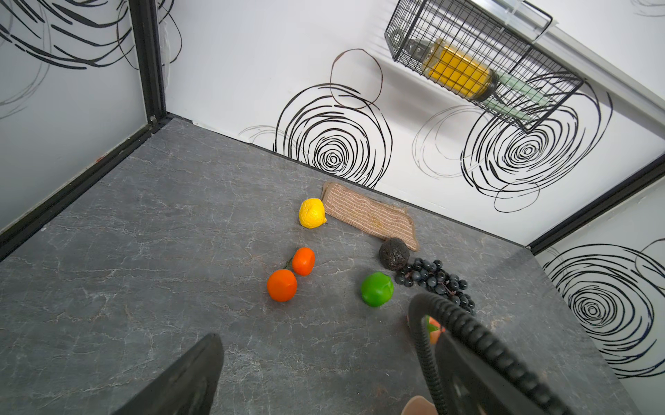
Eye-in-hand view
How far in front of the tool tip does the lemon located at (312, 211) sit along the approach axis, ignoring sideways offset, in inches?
That'd be 12.9 inches.
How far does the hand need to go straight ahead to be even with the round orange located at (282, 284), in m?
Around 0.192 metres forward.
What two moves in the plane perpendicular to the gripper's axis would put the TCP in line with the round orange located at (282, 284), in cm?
Shift 6.5 centimetres to the left and 14.8 centimetres down.
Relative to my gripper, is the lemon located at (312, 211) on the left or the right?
Confirmed: left.
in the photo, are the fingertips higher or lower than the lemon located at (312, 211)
In the photo, the fingertips appear lower than the lemon located at (312, 211).
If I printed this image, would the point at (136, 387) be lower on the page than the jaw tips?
Yes.
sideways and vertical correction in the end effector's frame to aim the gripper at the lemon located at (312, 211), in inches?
To center the lemon located at (312, 211) on the tool axis, the gripper moves 1.1 inches to the left and 4.2 inches down.
